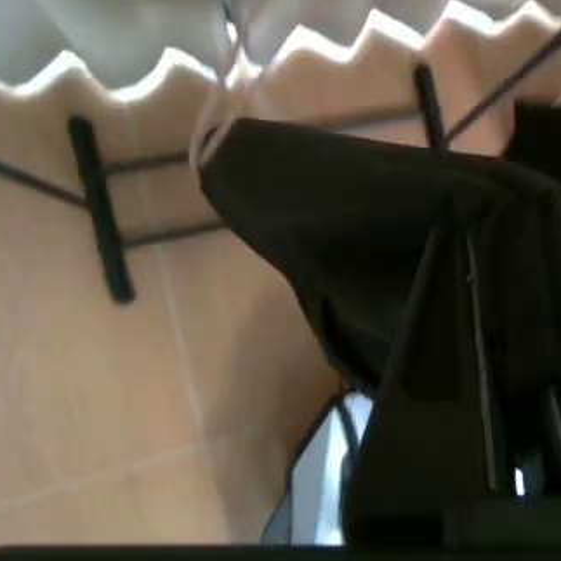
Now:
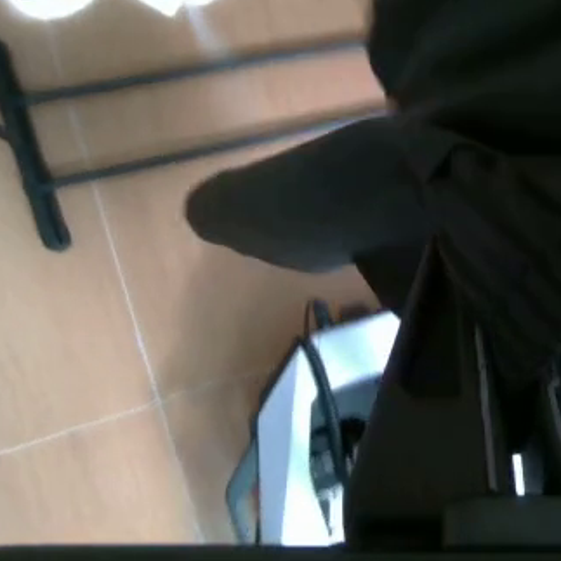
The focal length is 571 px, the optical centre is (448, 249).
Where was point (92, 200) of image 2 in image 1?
[155, 259]
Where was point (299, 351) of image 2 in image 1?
[333, 410]
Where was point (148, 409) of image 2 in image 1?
[194, 451]
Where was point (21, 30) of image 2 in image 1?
[104, 111]
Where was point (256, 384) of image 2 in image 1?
[293, 438]
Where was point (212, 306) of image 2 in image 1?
[257, 359]
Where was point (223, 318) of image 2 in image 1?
[265, 370]
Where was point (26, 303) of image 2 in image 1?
[95, 351]
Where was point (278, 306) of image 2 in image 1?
[316, 360]
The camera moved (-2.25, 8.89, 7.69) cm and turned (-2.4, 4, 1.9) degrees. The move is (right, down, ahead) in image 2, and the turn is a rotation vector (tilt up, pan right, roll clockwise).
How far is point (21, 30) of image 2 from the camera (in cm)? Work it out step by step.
Match in image 1: (104, 111)
Lens distortion: small
Corrected for the turn = (104, 111) rotated by (2.4, -4, -1.9) degrees = (38, 91)
Shift in y = 91 − 30 = 61 px
Pixels from centre = 91 − 249 = -158 px
Depth = (focal length × move down − pixels from centre × move ahead) / shift = (571 × 8.89 − (-158) × 7.69) / 61 = (5076.19 − (-1215.02)) / 61 = 6291.21 / 61 = 103.1 cm
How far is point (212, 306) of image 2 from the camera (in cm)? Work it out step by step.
Match in image 1: (257, 359)
Lens distortion: small
Corrected for the turn = (257, 359) rotated by (2.4, -4, -1.9) degrees = (217, 344)
Shift in y = 344 − 306 = 38 px
Pixels from centre = 344 − 249 = 95 px
Depth = (focal length × move down − pixels from centre × move ahead) / shift = (571 × 8.89 − 95 × 7.69) / 38 = (5076.19 − 730.55) / 38 = 4345.64 / 38 = 114.4 cm
